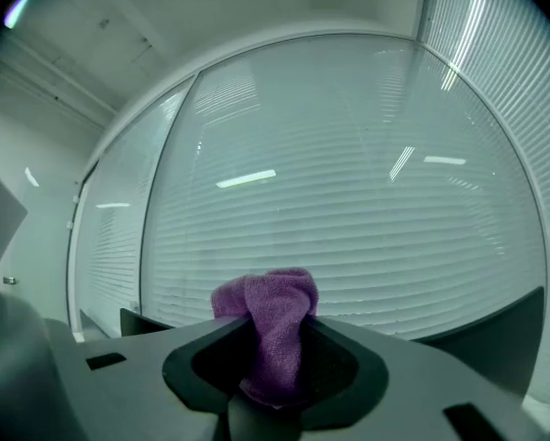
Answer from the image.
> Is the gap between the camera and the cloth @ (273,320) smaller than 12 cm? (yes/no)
yes
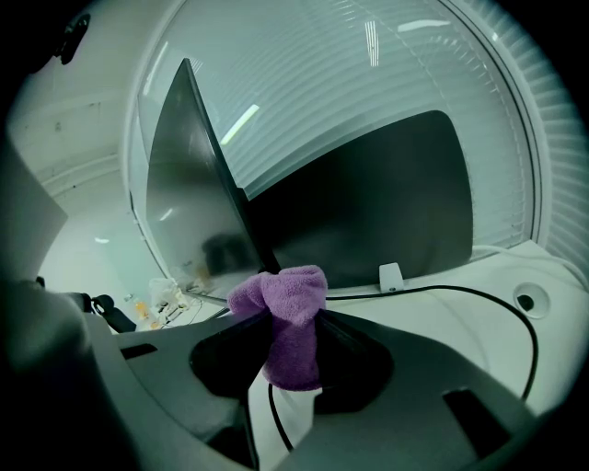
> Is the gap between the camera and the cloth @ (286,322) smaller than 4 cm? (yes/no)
no
